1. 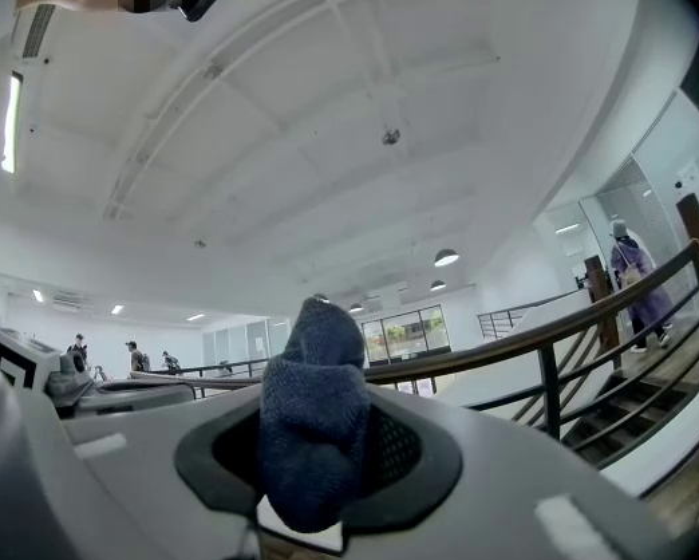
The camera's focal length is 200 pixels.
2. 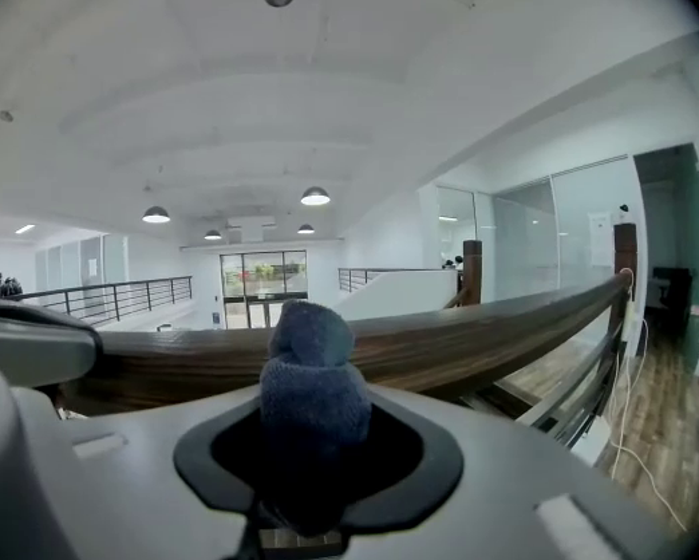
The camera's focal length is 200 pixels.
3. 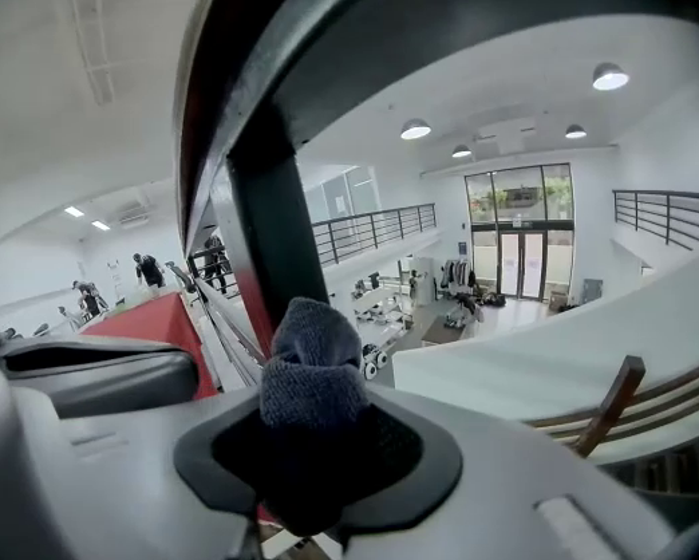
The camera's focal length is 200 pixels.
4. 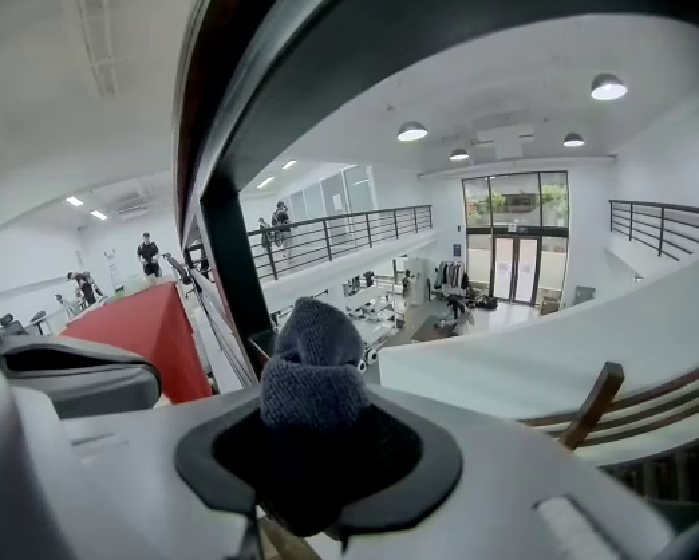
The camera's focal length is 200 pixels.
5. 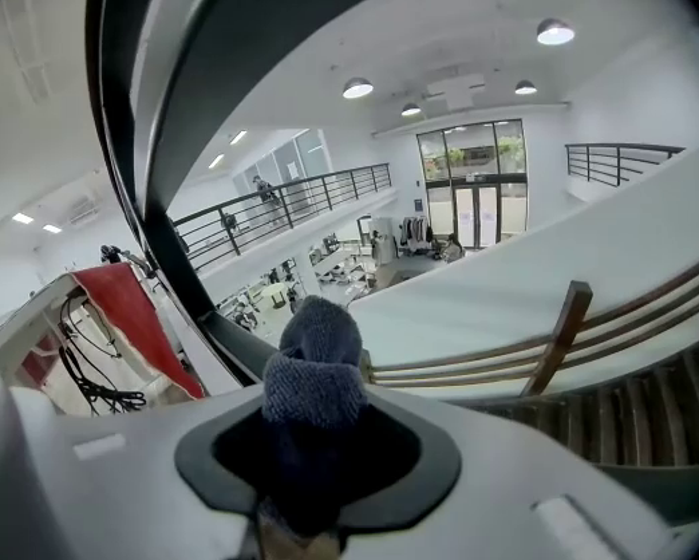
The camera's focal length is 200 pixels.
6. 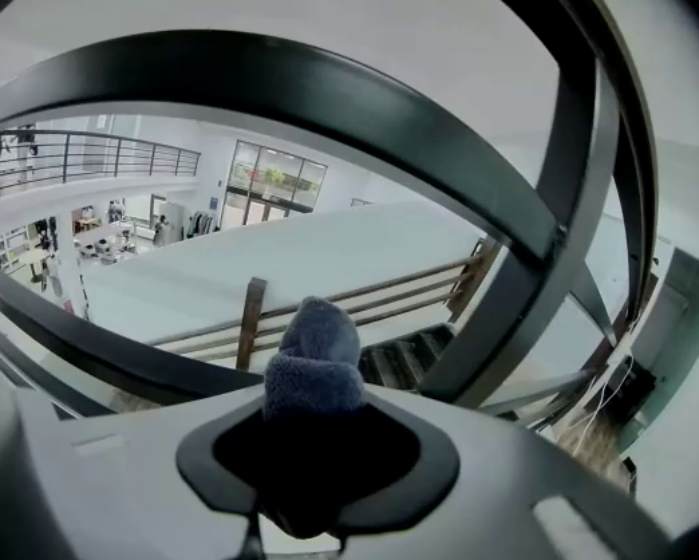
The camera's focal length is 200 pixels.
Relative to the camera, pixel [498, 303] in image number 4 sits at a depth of 6.58 m.
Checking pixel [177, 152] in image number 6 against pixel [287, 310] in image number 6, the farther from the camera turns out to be pixel [177, 152] in image number 6.
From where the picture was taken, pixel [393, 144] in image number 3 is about 4.88 m away.
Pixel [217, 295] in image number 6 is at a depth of 1.57 m.
